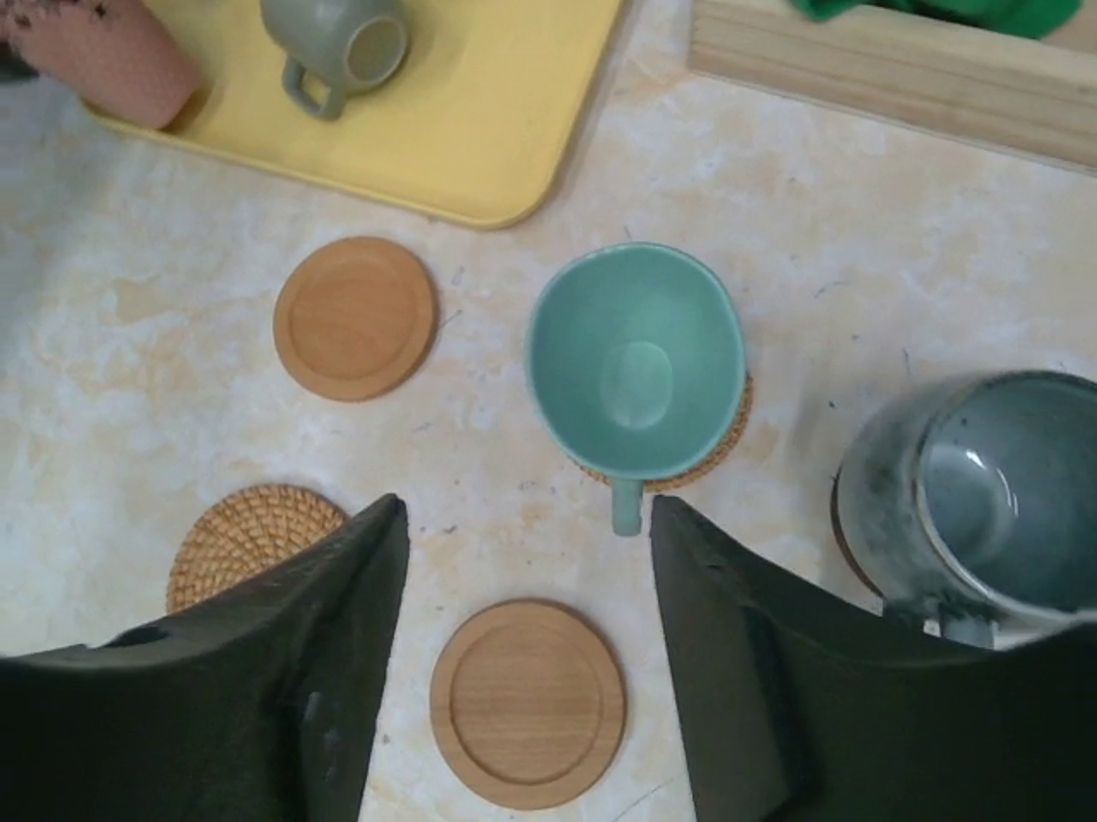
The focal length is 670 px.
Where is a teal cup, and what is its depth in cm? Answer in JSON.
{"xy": [635, 367], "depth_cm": 31.8}
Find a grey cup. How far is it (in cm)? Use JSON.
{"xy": [986, 488], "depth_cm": 28.4}
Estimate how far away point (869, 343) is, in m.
0.317
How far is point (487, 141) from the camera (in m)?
0.366
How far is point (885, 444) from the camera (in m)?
0.238
